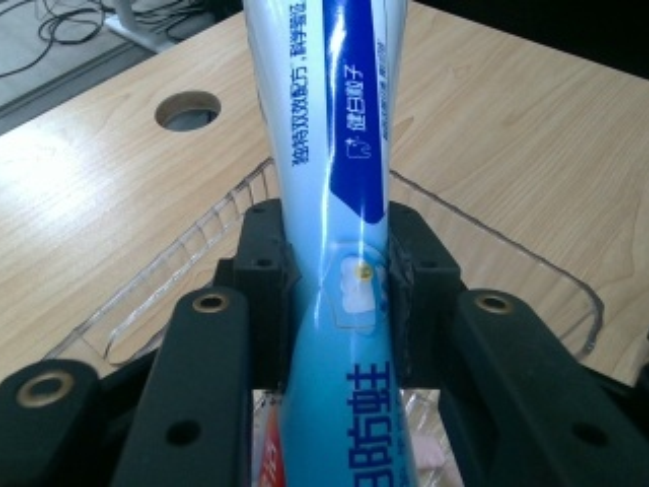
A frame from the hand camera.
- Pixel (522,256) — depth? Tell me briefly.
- That's 243 mm.
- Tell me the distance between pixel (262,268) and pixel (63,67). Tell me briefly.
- Roughly 1682 mm.
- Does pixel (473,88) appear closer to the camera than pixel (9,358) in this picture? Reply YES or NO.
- NO
